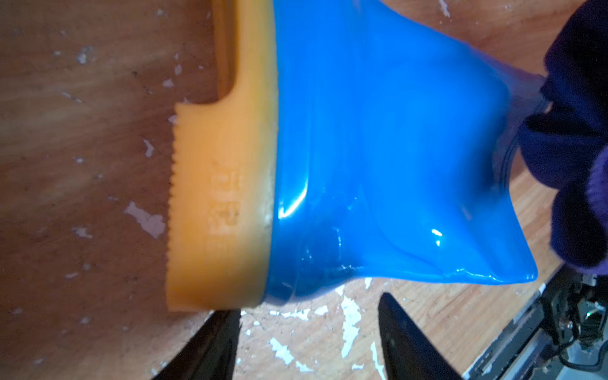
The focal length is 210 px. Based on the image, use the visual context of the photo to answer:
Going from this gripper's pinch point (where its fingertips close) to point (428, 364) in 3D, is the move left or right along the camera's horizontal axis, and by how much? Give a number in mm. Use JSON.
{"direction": "right", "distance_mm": 34}

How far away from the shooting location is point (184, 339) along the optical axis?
0.112 m

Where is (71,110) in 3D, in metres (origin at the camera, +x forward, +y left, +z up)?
(0.094, 0.105, 0.030)

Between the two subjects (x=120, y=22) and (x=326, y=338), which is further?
(x=326, y=338)

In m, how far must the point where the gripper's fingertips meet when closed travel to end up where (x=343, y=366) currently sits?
0.088

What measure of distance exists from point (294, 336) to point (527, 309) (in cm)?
27.2

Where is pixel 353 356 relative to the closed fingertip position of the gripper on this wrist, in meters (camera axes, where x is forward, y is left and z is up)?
(0.054, -0.032, -0.063)

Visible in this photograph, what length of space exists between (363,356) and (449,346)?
0.092m

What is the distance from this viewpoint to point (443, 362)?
60 millimetres

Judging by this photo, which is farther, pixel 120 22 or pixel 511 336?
pixel 511 336

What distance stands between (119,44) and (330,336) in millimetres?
193

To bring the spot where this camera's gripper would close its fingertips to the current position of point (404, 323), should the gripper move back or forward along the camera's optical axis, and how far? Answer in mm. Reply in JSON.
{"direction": "back", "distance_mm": 21}

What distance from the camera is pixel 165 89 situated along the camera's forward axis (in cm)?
10.7

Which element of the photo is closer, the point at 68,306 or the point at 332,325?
the point at 68,306

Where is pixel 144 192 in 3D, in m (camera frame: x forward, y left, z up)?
(0.104, 0.080, -0.004)

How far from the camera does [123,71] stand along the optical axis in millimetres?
100

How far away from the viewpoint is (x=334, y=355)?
0.144 m

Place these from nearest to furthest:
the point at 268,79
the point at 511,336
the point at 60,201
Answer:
the point at 268,79 < the point at 60,201 < the point at 511,336

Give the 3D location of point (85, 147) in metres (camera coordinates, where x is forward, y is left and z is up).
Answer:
(0.096, 0.100, 0.015)

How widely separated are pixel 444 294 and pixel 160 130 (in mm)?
233

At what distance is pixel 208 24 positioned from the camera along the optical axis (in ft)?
0.368

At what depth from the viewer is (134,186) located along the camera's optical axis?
0.337 ft

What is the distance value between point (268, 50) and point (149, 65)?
0.239 feet

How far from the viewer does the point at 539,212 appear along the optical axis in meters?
0.233

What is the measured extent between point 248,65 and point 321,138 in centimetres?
3.4

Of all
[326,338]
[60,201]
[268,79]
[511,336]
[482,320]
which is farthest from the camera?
[511,336]

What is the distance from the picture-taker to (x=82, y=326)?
3.81 inches
